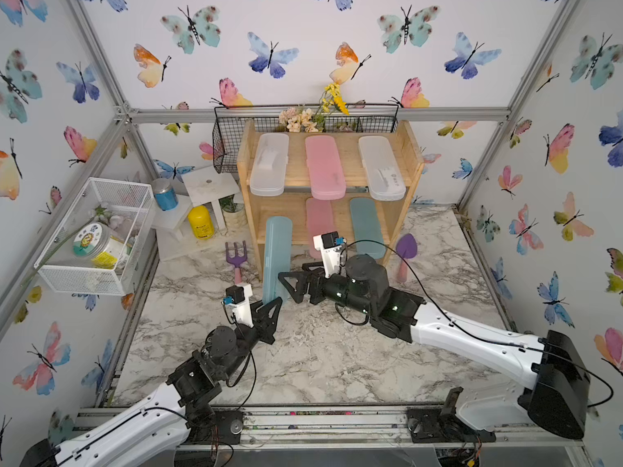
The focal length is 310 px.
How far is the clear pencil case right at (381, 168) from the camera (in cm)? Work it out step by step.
Actual size ≈ 7.8 cm
Edge pixels: (364, 172), (398, 163)
Size in the image = sqrt((398 - 364)^2 + (172 - 163)^2) = 35 px
Depth = focal length * actual size / size in the image = 310 * 7.8 / 35 = 69.1 cm
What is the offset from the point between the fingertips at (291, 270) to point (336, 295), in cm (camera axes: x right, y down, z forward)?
9.3, 4.1, -8.8
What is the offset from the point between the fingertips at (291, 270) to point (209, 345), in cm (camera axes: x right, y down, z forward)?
-14.3, 11.8, -15.4
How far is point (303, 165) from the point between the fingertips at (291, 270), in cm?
24.5
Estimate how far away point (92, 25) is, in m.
0.786
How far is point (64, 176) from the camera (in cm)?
75.8
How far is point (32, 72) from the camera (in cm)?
66.5
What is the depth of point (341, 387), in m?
0.816
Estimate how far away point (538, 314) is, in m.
0.861
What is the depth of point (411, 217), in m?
1.207
